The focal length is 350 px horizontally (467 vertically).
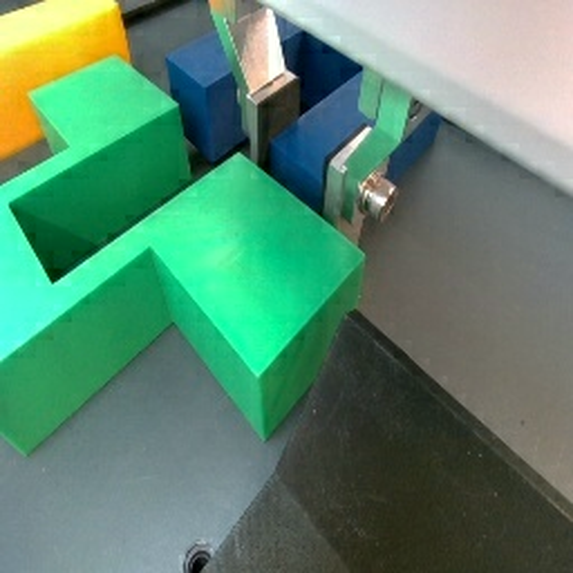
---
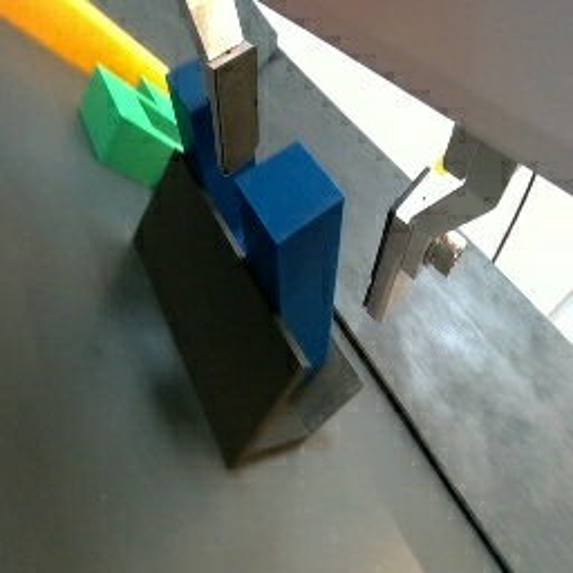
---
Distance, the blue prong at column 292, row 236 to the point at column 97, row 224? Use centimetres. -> 12.4 cm.
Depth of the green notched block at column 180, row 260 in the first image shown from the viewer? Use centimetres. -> 10.6 cm.
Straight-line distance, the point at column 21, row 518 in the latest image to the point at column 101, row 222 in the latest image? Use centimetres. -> 13.2 cm.
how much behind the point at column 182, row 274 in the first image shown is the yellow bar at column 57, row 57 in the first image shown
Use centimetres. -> 8.5 cm.
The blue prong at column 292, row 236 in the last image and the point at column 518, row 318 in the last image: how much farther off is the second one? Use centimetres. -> 25.8 cm.
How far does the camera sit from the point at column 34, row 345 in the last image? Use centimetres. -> 12.0 cm.
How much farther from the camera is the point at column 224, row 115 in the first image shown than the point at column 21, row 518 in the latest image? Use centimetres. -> 7.9 cm.
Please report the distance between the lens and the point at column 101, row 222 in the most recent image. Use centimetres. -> 19.4 cm.
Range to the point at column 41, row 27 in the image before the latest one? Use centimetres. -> 18.3 cm.
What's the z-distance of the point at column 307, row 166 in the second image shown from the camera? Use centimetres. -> 13.4 cm.
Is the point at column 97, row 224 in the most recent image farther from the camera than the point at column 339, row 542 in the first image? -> Yes.
